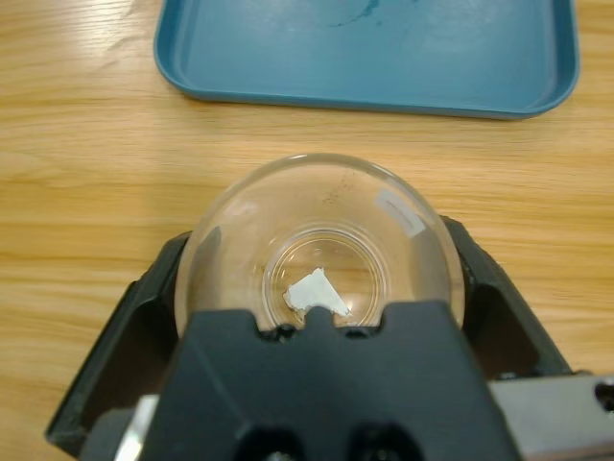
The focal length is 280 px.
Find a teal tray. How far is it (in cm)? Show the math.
Position in the image: (369, 53)
Endpoints: (155, 59), (578, 59)
Size in the image = 578 - 155 = 423 px
Real size ≈ 23.8 cm
Depth = focal length * real size / size in the image = 280 * 23.8 / 423 = 15.8 cm
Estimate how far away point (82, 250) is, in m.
0.164
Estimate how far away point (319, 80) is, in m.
0.167
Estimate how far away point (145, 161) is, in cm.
16.9
